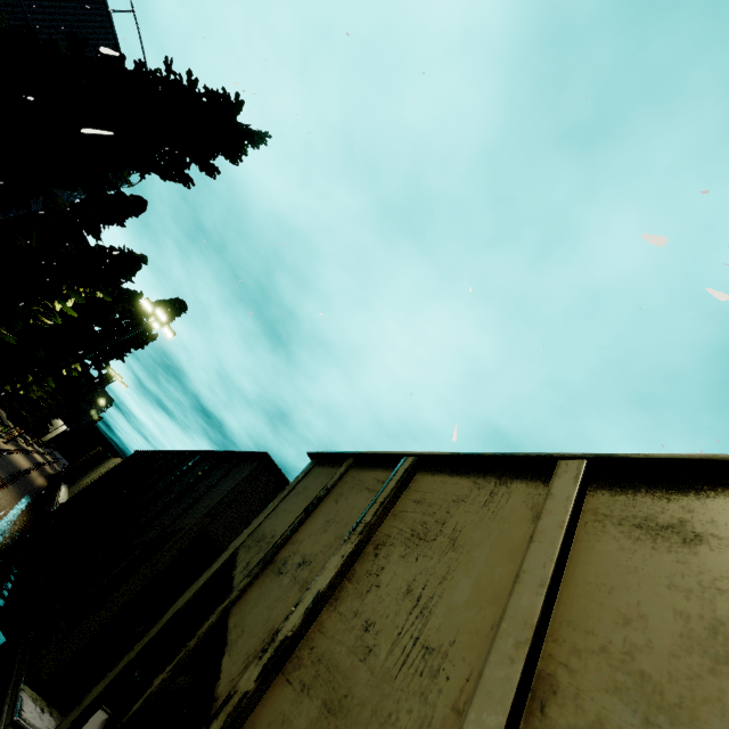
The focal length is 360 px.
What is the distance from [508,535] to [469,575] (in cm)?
27

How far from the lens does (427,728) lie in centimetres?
130

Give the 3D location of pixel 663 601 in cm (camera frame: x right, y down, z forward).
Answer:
(102, 81, 124)

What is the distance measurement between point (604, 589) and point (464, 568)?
1.96 feet

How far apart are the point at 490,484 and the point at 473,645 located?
88cm

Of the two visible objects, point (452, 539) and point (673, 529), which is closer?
point (673, 529)

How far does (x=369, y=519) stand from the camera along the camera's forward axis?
2365mm

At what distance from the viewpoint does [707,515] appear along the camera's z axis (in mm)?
1393

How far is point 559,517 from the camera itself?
5.36 ft

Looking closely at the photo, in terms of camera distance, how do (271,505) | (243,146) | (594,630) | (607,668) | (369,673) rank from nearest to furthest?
(607,668) → (594,630) → (369,673) → (271,505) → (243,146)

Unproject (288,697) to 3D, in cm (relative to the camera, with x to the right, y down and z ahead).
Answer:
(-35, 155, 169)

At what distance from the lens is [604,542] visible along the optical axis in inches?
59.6

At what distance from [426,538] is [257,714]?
3.71 ft

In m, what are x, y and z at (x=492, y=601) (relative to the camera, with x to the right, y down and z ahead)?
(0.55, 1.01, 1.56)

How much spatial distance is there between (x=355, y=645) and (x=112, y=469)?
14.0 metres

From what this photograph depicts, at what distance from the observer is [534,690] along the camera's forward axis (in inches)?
48.1

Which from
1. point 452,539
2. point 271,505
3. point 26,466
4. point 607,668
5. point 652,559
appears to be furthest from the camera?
point 26,466

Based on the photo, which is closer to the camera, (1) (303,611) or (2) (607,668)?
(2) (607,668)

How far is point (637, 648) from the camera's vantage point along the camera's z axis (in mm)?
1173

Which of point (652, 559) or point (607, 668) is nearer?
point (607, 668)

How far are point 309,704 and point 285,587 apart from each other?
816 mm

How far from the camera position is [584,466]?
1.80 m

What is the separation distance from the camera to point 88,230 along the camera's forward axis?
29297 mm
